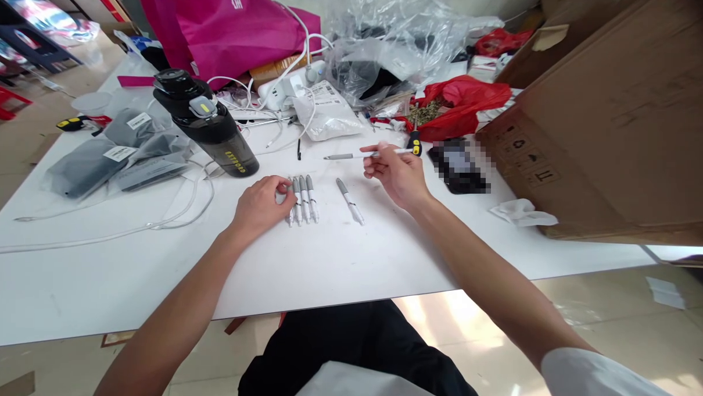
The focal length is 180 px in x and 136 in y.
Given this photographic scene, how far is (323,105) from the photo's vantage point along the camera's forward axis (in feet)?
1.47

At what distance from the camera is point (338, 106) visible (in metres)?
0.46

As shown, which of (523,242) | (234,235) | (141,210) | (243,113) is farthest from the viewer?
(243,113)

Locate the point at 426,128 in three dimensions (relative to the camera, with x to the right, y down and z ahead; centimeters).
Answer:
(17.5, -22.2, 49.7)

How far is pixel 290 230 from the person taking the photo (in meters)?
0.33

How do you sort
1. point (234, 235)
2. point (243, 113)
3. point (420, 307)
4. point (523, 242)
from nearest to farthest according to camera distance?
1. point (234, 235)
2. point (523, 242)
3. point (243, 113)
4. point (420, 307)

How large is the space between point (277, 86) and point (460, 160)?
20.13 inches

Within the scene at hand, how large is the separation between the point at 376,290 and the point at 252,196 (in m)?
0.29

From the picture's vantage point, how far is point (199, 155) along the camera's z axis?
39.2 cm

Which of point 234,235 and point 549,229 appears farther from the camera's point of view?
point 549,229

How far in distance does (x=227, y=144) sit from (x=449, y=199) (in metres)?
0.47

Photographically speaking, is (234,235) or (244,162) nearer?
(234,235)

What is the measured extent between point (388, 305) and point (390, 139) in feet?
1.66

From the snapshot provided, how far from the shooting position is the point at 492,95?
1.365 feet

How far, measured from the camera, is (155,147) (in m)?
0.33

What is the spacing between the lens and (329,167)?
16.79 inches

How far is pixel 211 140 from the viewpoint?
0.882ft

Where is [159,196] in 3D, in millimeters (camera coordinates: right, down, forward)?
(-401, -4, 315)

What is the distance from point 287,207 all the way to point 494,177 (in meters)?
0.48

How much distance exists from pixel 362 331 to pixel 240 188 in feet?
1.46

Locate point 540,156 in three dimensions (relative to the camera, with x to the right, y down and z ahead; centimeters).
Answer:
(34.9, -10.2, 42.2)

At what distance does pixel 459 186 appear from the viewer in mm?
459

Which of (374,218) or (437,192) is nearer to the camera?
(374,218)
